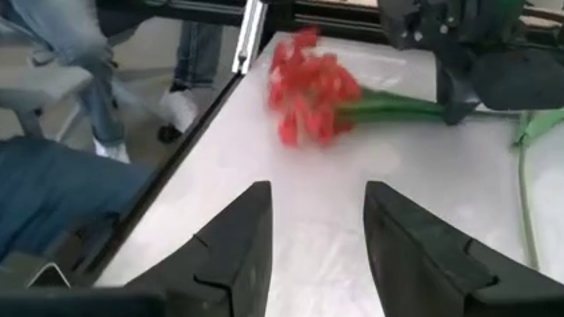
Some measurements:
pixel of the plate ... Plate not found.
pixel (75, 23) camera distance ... 119 cm.
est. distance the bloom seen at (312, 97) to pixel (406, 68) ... 14 cm.
